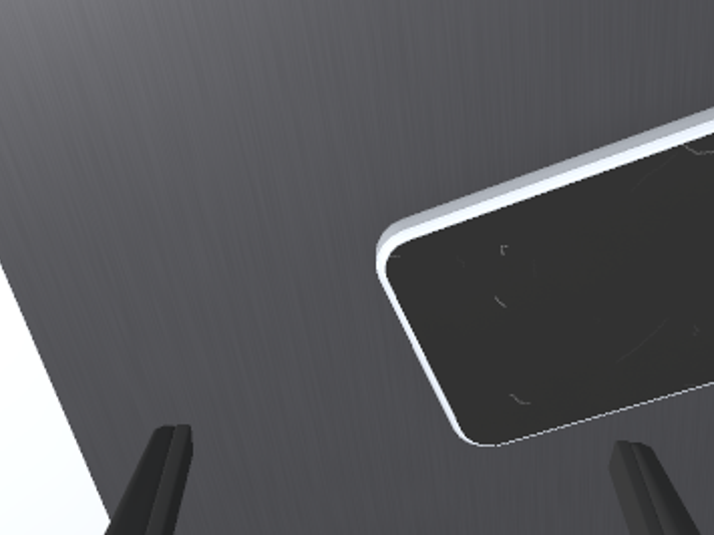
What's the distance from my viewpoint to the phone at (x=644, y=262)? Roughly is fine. 19 centimeters
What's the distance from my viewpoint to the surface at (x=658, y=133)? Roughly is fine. 18 centimeters
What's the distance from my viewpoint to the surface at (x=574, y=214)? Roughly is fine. 18 centimeters
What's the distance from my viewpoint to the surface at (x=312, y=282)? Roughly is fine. 20 centimeters
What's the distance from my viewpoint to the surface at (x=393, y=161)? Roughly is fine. 19 centimeters
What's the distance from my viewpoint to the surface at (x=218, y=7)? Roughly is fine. 17 centimeters
